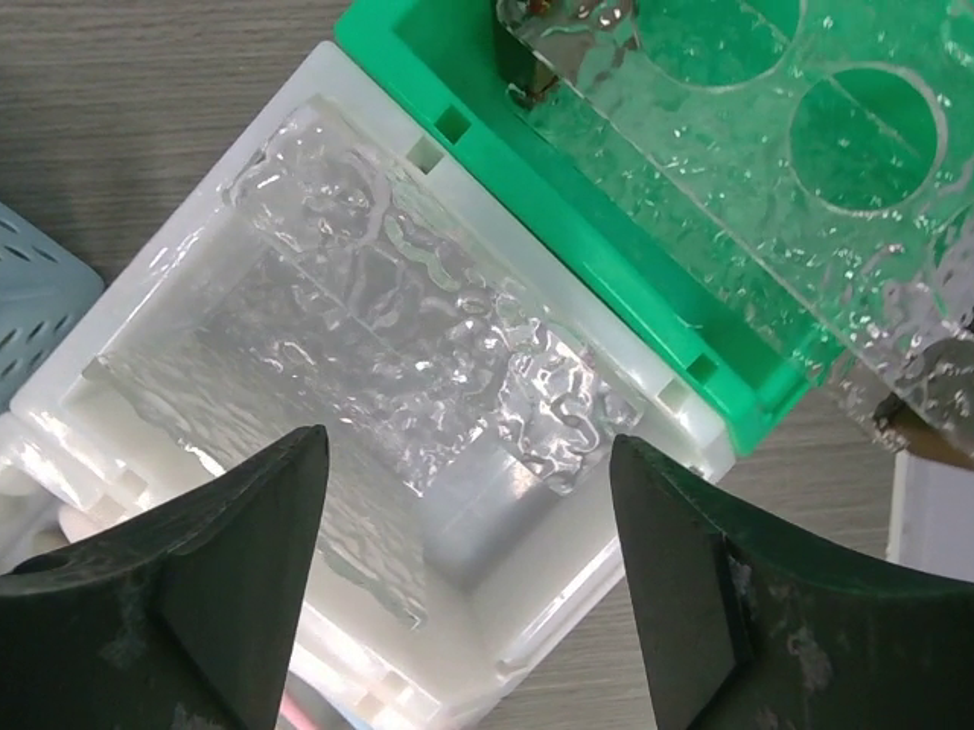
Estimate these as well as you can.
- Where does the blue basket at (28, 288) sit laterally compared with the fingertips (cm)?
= left by 11.9
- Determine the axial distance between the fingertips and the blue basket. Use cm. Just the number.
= 4.7
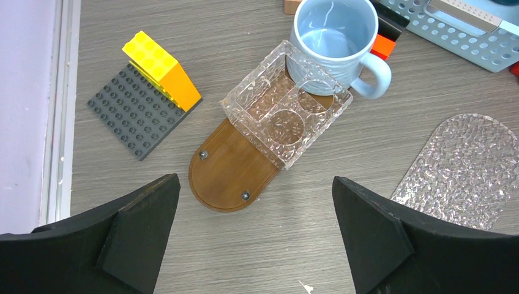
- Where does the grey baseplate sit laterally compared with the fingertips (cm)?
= left by 17.8
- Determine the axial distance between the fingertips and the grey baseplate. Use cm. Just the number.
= 20.9
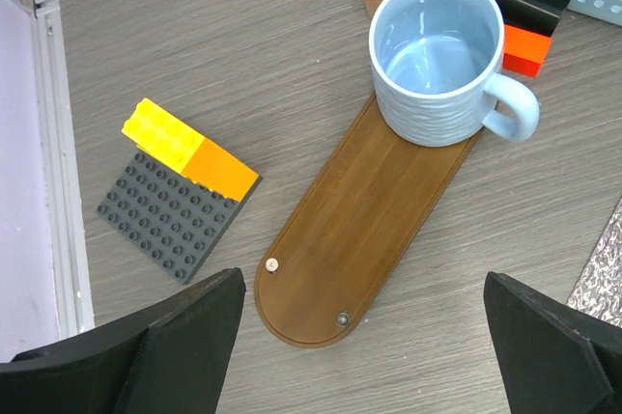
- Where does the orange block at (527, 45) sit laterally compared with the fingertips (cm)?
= right by 13.9
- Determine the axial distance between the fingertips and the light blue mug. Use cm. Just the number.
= 26.6
